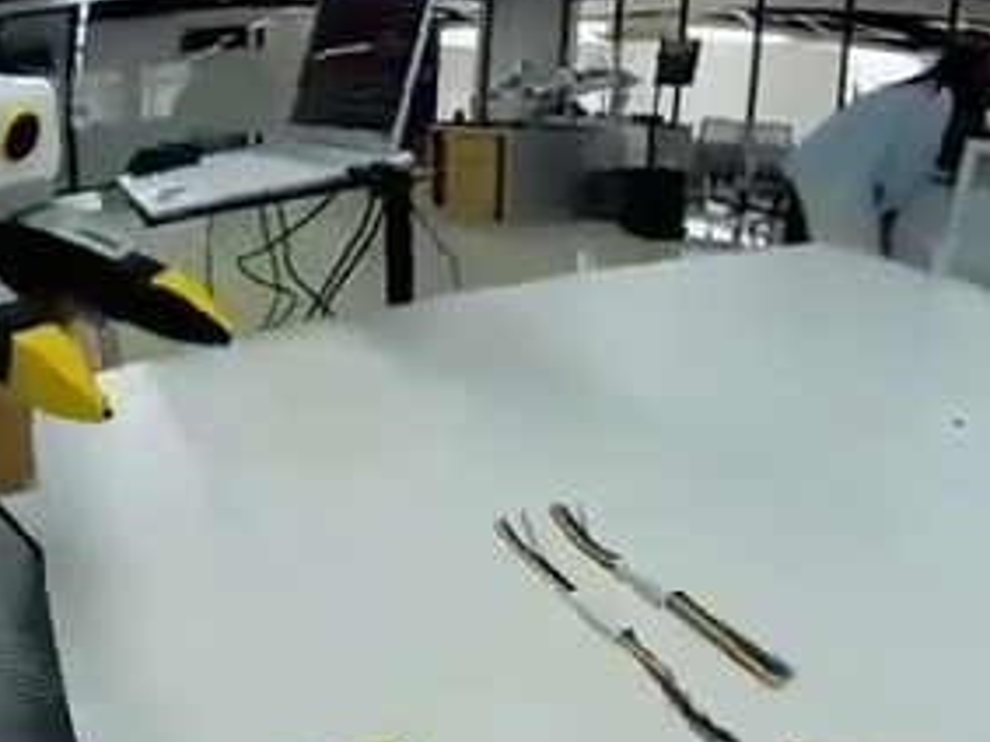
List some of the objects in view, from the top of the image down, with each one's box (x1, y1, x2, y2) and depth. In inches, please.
- computer monitor: [654, 38, 703, 88], 186.5 in
- white office chair: [164, 49, 294, 136], 203.9 in

